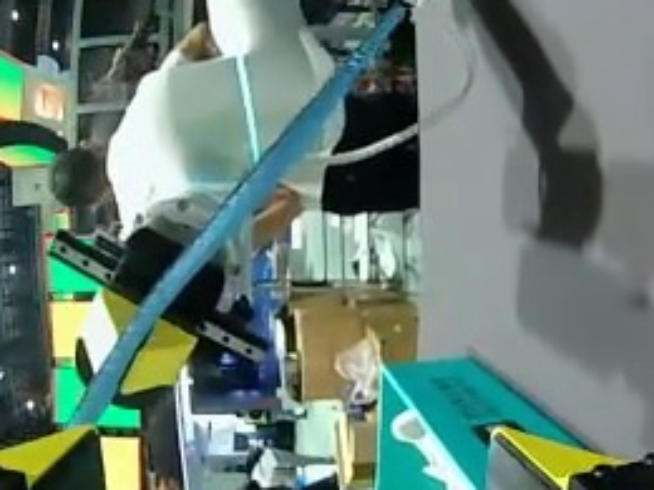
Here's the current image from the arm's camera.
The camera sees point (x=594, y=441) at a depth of 44.7 cm.
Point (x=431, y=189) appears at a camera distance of 94.0 cm.
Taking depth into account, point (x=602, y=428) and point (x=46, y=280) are 675.3 cm apart.
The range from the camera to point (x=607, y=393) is 43.5 cm.
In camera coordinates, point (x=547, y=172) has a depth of 54.7 cm.
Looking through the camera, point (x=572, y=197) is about 49.8 cm away.
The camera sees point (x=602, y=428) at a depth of 43.6 cm.
